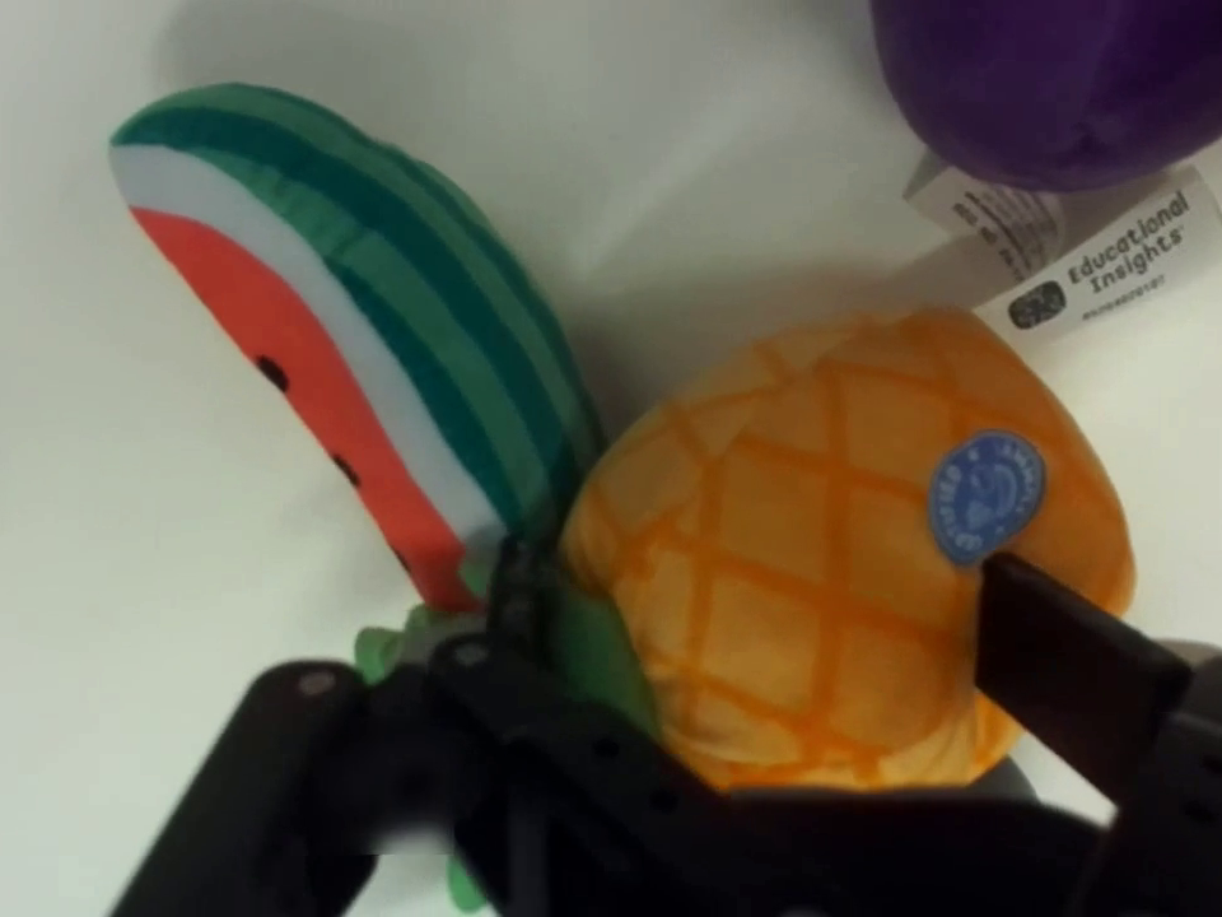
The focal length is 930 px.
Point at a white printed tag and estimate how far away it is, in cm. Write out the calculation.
Pixel: (1164, 240)
Edge pixels: (1086, 241), (1129, 305)
Size in pixels = sqrt((1129 - 1086)^2 + (305 - 241)^2) = 77 px
Actual size: about 1.5 cm
Distance = focal length * actual size / size in pixels = 930 * 1.5 / 77 = 18.1 cm
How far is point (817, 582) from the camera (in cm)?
15.1
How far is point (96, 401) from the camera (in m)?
0.23
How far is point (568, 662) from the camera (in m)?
0.15
